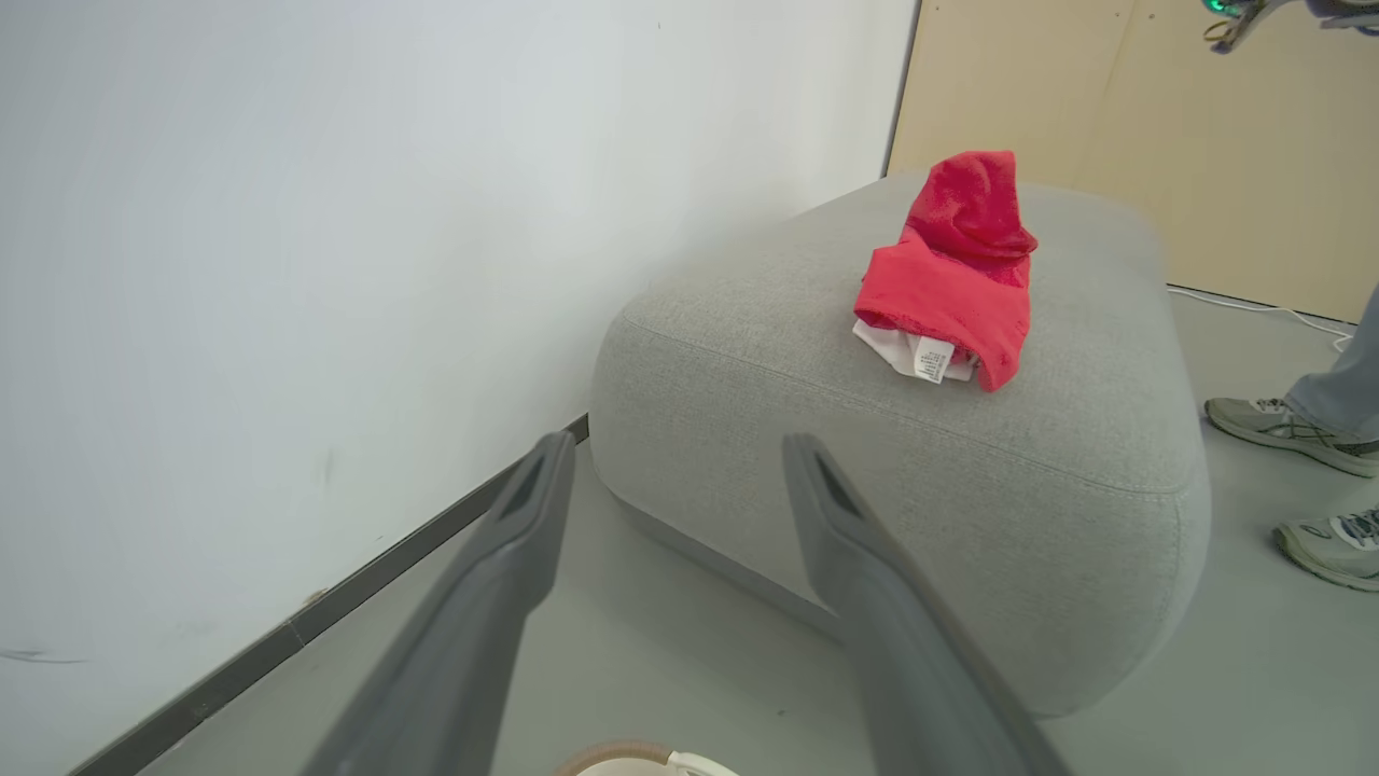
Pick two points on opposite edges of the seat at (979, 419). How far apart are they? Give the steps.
Real size: about 48.7 cm
Opposite edges: (652, 285), (1211, 514)
Size in the image = sqrt((1211 - 652)^2 + (514 - 285)^2) = 604 px
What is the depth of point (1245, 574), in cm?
66.0
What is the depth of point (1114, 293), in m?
0.532
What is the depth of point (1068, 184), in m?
1.519
